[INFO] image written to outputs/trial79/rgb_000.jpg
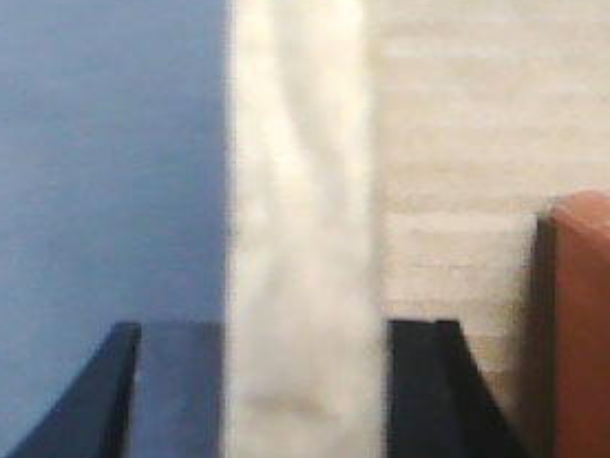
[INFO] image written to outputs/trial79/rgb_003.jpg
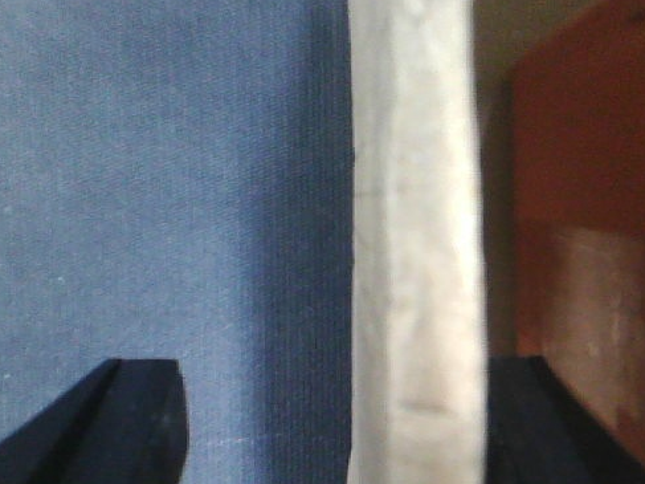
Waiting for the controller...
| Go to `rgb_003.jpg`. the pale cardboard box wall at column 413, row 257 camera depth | 8 centimeters |
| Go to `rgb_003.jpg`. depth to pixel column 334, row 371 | 25 centimeters |
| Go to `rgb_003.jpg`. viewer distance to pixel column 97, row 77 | 23 centimeters |
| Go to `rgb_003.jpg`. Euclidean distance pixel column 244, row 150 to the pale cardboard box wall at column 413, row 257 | 17 centimeters |
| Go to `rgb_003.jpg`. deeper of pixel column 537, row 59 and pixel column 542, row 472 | Pixel column 537, row 59 |
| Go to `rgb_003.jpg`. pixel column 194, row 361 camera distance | 25 centimeters |
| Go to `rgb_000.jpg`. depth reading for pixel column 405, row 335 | 11 centimeters |
